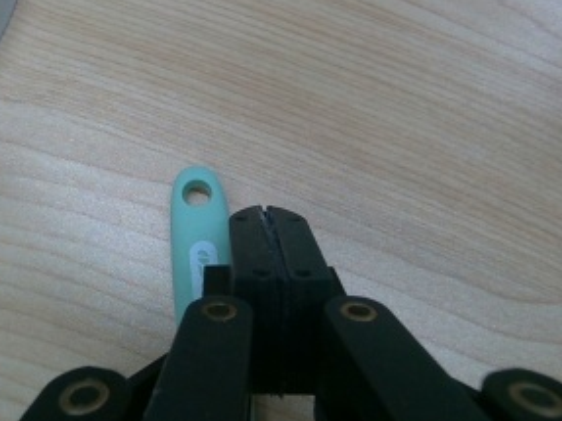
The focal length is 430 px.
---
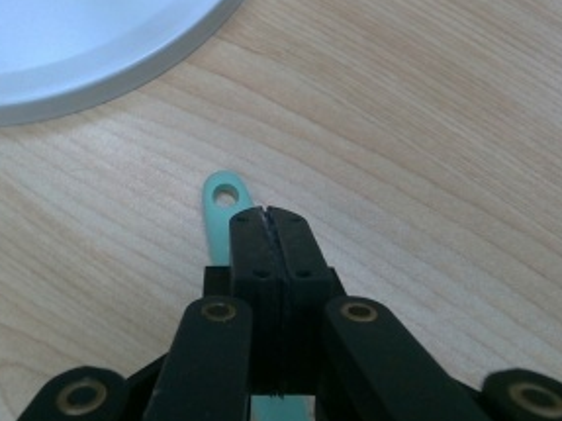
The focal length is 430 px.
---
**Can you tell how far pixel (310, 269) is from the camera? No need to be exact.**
8 cm.

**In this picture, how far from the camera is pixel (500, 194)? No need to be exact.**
15 cm.

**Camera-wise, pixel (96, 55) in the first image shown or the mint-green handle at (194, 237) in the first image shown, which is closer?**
The mint-green handle at (194, 237) in the first image shown.

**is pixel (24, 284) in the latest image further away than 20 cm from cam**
Nope.

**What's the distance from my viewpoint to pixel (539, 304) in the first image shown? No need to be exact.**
12 cm.

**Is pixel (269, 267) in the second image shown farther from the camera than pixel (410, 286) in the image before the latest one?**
Nope.

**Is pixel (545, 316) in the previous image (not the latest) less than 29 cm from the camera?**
Yep.

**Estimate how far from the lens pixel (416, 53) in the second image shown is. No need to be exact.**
16 cm.

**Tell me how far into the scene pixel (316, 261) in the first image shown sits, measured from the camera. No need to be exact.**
8 cm.

